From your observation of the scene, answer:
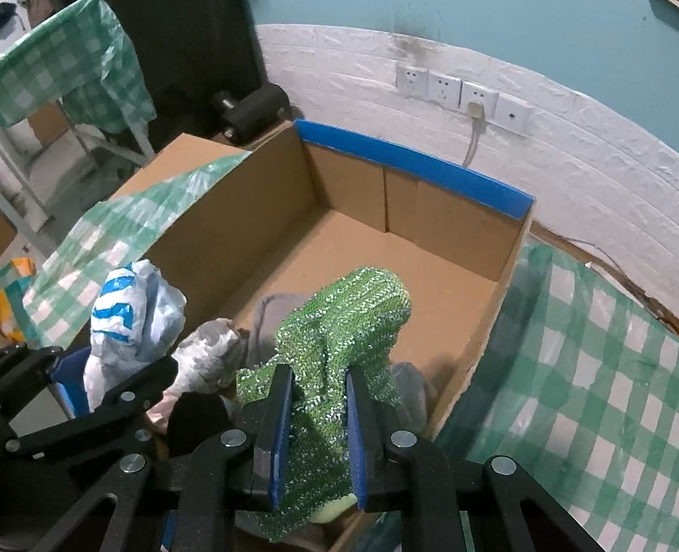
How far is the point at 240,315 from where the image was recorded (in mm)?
306

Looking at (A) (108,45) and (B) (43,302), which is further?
(A) (108,45)

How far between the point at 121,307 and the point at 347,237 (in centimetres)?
24.1

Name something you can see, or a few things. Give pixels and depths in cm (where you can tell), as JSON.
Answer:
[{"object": "sparkly green cloth", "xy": [344, 332], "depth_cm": 12.2}, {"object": "striped bag", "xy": [129, 321], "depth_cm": 13.9}, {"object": "box", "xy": [387, 246], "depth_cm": 33.0}, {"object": "checked counter", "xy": [601, 402]}]

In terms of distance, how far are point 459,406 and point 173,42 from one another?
0.988 metres

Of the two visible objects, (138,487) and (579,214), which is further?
(579,214)

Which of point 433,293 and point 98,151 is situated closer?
point 433,293

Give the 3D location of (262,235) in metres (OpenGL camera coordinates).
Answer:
(-0.076, 0.041, -0.323)

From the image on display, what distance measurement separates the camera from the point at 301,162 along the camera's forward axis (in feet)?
1.059

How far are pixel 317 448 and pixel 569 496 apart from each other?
0.255 meters

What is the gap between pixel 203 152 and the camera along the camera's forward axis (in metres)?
0.457

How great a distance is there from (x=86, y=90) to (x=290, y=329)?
0.809 metres

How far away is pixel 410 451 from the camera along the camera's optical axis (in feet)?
0.227

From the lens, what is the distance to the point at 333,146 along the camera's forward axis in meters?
0.285

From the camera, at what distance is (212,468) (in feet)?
0.195

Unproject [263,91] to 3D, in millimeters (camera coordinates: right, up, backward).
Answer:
(-226, 575, -899)

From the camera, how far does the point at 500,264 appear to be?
26.6cm

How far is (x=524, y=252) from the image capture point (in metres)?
0.301
